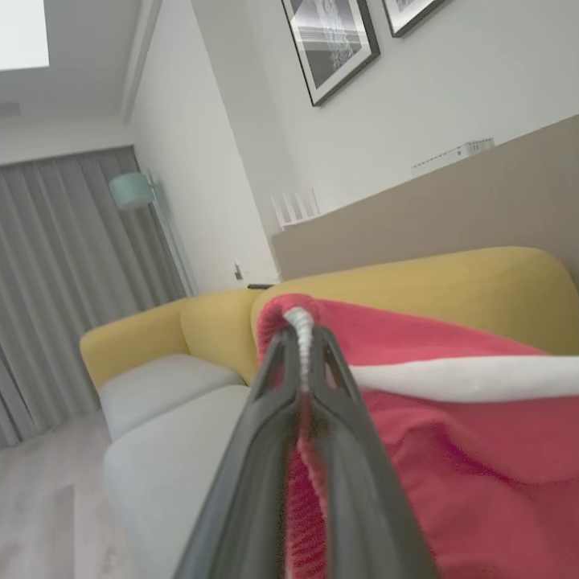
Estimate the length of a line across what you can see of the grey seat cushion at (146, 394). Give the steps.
True size ≈ 56.6 cm
Opposite edges: (103, 413), (215, 364)
Apparent size = sqrt((215 - 103)^2 + (413 - 364)^2) = 122 px
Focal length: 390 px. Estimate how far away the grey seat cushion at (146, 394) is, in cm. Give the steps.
Depth = focal length * true size / apparent size = 390 * 56.6 / 122 = 180.9 cm
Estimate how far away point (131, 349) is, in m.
2.58
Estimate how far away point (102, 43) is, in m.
2.37
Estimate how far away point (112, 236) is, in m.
3.29
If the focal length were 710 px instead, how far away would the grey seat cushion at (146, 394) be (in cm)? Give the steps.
Depth = focal length * true size / apparent size = 710 * 56.6 / 122 = 329.4 cm
